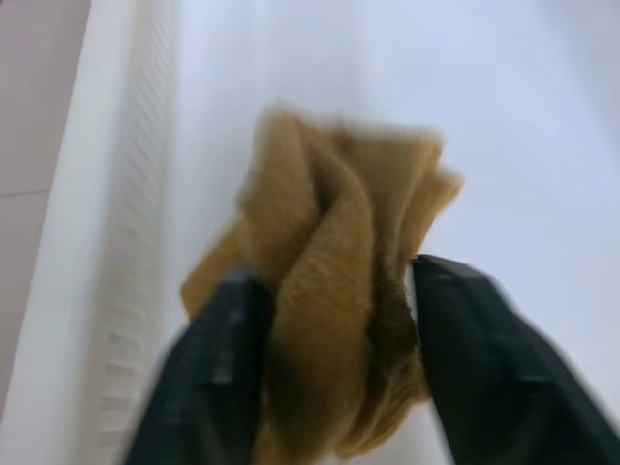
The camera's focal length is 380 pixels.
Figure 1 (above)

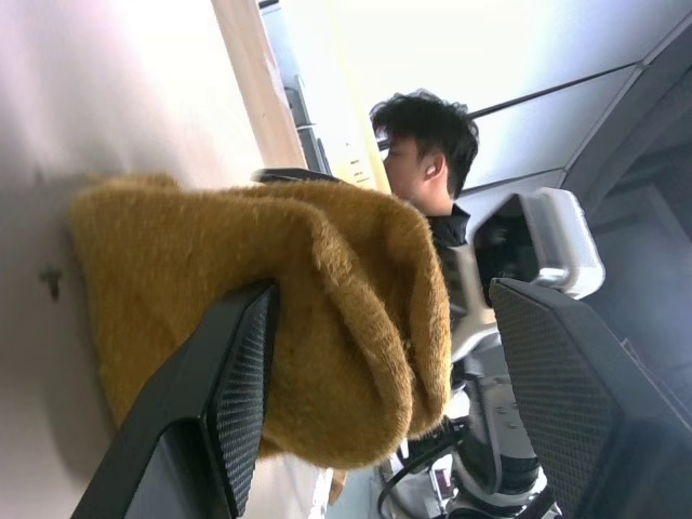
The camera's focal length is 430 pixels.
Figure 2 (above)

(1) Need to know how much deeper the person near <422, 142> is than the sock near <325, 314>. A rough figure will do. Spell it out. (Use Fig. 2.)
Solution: Eighty-four centimetres
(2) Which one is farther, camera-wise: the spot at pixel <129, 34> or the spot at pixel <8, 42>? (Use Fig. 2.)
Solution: The spot at pixel <129, 34>
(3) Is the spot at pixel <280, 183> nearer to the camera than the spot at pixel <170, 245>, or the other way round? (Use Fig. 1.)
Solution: The spot at pixel <280, 183>
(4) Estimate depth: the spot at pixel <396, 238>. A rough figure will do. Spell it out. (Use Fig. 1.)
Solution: Nine centimetres
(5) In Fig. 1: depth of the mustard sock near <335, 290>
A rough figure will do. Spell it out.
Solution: Seven centimetres
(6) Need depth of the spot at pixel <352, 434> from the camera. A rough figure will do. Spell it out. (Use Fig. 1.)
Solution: Eight centimetres
